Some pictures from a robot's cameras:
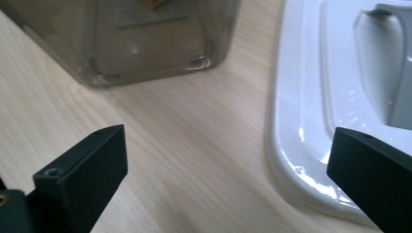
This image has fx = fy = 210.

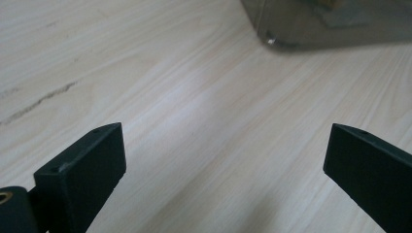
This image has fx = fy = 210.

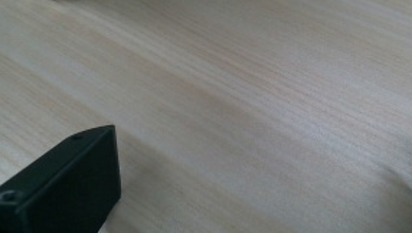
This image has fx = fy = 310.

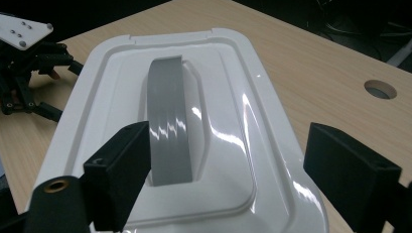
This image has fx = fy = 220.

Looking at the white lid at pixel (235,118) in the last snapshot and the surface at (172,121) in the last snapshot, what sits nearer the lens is the surface at (172,121) in the last snapshot.
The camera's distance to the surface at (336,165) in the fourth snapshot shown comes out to 8 centimetres.
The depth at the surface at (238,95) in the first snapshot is 16 centimetres.
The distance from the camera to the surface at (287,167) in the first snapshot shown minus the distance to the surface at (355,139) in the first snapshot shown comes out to 5 centimetres.
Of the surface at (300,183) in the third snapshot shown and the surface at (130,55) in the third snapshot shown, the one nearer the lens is the surface at (300,183) in the third snapshot shown.
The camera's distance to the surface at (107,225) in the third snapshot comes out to 10 centimetres.
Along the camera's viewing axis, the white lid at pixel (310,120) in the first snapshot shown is 14 centimetres out.
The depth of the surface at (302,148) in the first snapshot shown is 13 centimetres.
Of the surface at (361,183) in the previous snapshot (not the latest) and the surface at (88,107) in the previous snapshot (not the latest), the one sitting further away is the surface at (88,107) in the previous snapshot (not the latest).
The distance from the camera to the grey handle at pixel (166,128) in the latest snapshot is 14 centimetres.
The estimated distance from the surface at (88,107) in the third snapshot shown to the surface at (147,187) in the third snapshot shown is 4 centimetres.
